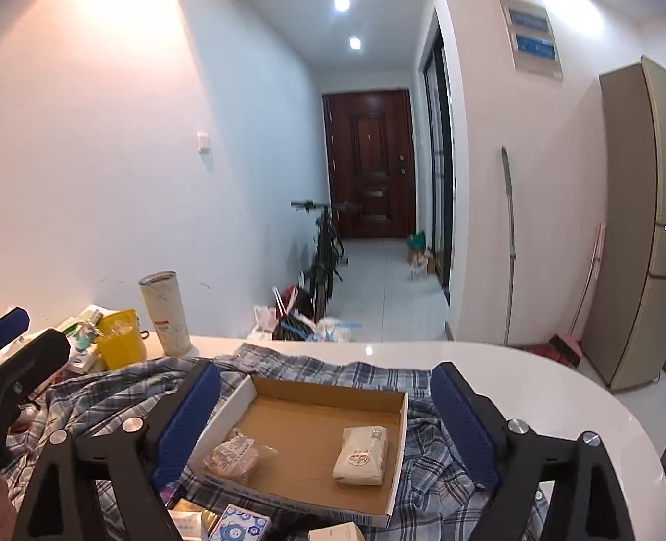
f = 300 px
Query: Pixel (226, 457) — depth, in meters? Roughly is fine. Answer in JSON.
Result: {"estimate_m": 0.26}
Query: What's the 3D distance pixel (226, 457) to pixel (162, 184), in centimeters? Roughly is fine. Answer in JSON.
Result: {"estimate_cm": 109}
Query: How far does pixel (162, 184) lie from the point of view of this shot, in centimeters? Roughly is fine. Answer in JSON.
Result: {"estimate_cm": 101}
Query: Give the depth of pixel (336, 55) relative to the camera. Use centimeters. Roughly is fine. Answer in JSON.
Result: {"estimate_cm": 280}
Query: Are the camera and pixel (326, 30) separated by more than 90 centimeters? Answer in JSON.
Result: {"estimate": true}
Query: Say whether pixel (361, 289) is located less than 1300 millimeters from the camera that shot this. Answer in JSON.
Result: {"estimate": false}
